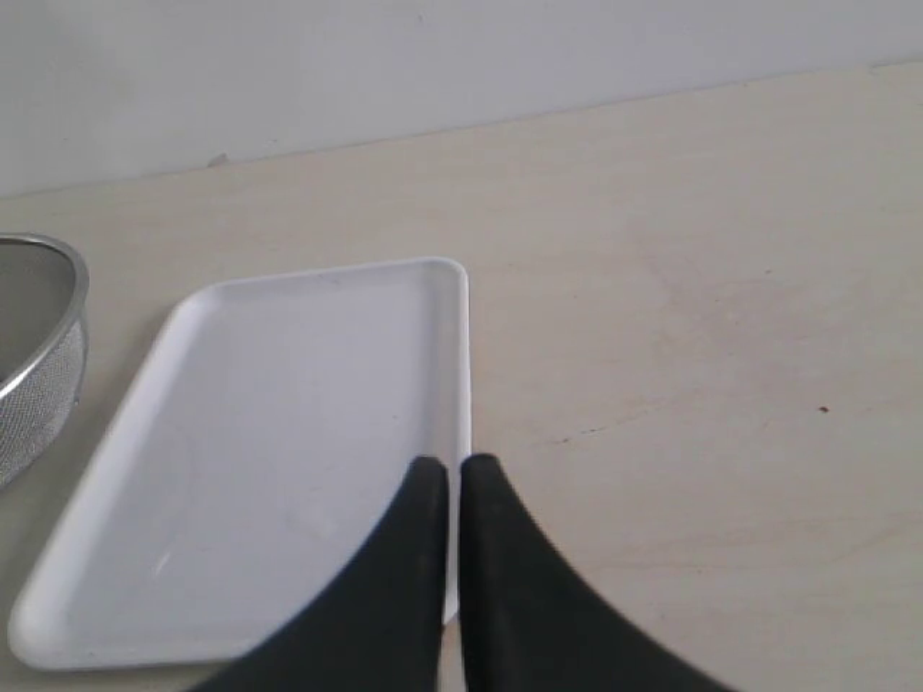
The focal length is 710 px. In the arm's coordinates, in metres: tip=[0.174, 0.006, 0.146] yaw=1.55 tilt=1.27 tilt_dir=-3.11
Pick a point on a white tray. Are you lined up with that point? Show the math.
White tray: pixel (276, 434)
Spot straight below the gripper: below the image
Error right in the image ≈ -0.127 m
Error up in the image ≈ 0.192 m
Image right, in the arm's axes = (cos(yaw), sin(yaw)) = (cos(1.55), sin(1.55)) = (0.021, 1.000)
Image up, in the arm's axes = (-sin(yaw), cos(yaw)) = (-1.000, 0.021)
Move = error right × image right + error up × image up = -0.127 × (0.021, 1.000) + 0.192 × (-1.000, 0.021) = (-0.195, -0.123) m
New position = tip + move = (0.174, 0.006) + (-0.195, -0.123) = (-0.021, -0.117) m
Distance to move = √((-0.195)² + (-0.123)²) = 0.231 m
Lined up (within 0.02 m)? 0.231 ≥ 0.02, so no
